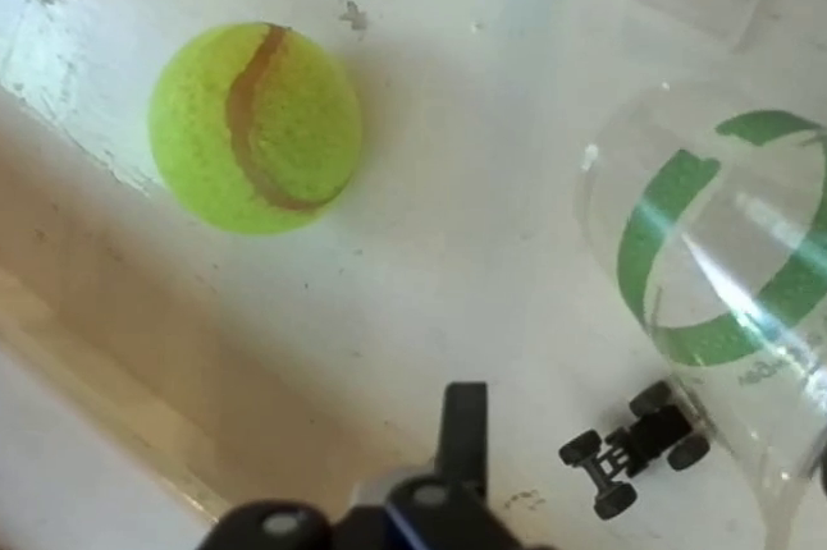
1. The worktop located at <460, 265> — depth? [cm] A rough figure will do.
Estimated at 30 cm.
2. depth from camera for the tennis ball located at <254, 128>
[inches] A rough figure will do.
Roughly 10 in from the viewpoint.
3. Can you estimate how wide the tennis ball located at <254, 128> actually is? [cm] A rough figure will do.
The tennis ball located at <254, 128>: about 6 cm.
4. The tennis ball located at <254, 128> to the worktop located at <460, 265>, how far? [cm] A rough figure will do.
Looks like 8 cm.
